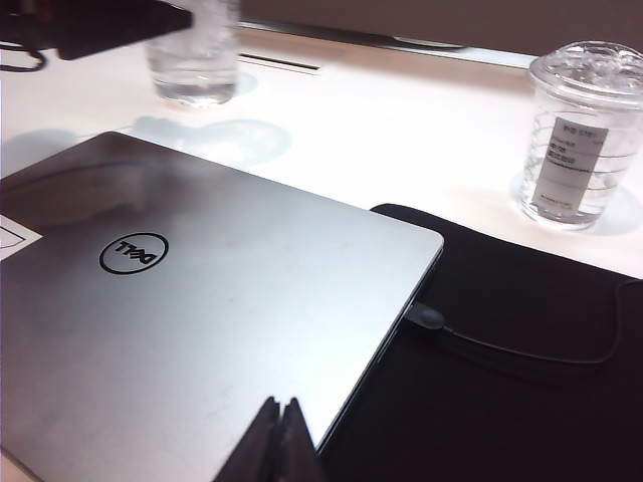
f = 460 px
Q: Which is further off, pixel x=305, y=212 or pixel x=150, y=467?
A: pixel x=305, y=212
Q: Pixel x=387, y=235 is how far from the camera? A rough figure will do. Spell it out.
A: thirty centimetres
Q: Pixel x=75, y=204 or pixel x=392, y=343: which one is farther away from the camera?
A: pixel x=75, y=204
